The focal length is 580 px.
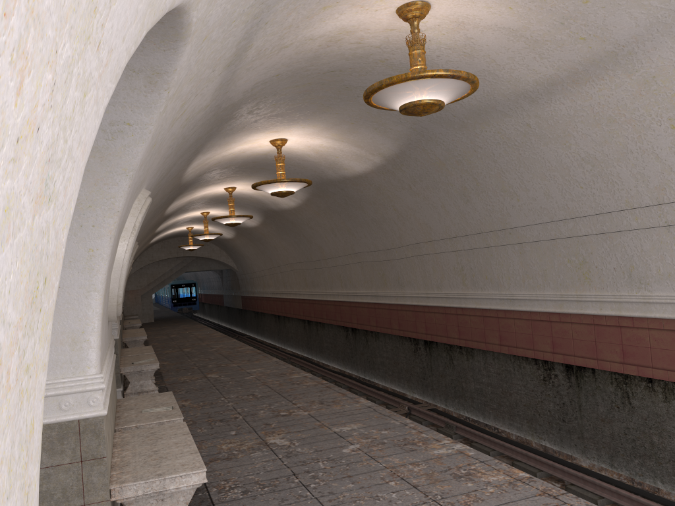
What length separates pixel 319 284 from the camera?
1736 cm

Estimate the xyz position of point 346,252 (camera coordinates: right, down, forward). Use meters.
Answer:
(0.22, -0.02, 14.55)

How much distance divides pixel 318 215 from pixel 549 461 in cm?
866

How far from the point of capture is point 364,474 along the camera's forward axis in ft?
16.4

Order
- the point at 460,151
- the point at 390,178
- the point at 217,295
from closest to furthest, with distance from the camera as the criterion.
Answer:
the point at 460,151, the point at 390,178, the point at 217,295

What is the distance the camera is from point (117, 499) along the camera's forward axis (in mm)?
3710

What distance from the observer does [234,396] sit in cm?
881

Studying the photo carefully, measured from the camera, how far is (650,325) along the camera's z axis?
21.2 ft

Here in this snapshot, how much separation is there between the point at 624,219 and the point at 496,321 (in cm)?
311

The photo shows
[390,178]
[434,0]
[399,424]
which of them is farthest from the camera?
[390,178]

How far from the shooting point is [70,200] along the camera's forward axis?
1137 mm

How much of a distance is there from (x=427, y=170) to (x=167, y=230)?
48.4ft

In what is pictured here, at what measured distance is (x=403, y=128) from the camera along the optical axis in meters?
8.34

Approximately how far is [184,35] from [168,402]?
4.58m

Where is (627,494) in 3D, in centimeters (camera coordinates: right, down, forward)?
(302, 252, 610)

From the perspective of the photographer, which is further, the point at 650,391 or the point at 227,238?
the point at 227,238

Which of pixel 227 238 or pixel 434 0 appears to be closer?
pixel 434 0

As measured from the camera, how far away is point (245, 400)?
27.9ft

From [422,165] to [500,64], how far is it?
3.16 m

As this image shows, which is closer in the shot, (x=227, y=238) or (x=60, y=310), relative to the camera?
(x=60, y=310)

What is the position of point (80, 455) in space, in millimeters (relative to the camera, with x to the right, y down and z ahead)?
(-1581, 1248, 3600)

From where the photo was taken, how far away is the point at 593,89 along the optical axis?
5729 millimetres

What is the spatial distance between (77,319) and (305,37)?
309 cm
